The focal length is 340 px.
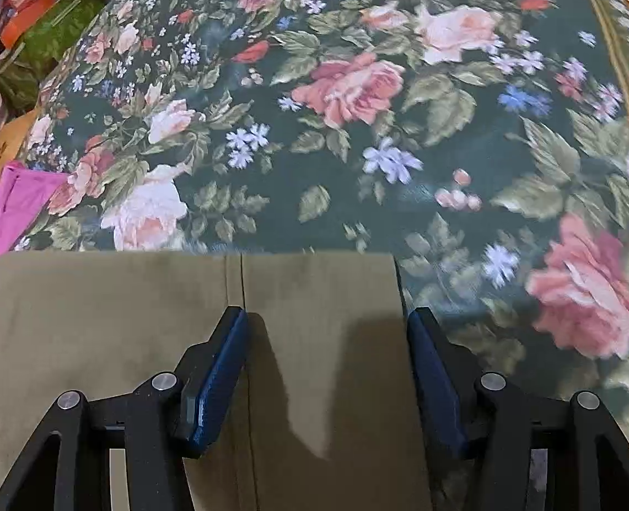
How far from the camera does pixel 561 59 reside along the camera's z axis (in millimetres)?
121

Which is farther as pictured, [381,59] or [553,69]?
[381,59]

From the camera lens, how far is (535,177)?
0.120 m

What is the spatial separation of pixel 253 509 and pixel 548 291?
135 mm

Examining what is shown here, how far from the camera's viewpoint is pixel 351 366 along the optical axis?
0.399ft

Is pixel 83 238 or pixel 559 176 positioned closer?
pixel 559 176

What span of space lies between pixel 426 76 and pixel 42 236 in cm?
22.7

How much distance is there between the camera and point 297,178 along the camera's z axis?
6.35 inches

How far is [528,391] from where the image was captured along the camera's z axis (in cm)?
9.0

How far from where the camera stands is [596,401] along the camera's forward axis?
58 mm

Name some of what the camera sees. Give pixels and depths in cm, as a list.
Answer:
- olive pants (170, 296): 12.8 cm

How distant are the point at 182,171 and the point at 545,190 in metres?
0.169

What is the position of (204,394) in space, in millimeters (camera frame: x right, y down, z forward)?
(-27, 34, 75)

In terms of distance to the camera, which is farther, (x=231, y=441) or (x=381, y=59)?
(x=381, y=59)

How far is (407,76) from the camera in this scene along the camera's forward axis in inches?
6.49

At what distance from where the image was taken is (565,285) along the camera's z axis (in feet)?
0.333

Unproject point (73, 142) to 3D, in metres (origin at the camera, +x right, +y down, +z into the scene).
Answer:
(-0.299, -0.133, 0.326)

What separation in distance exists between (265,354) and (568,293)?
11.6cm
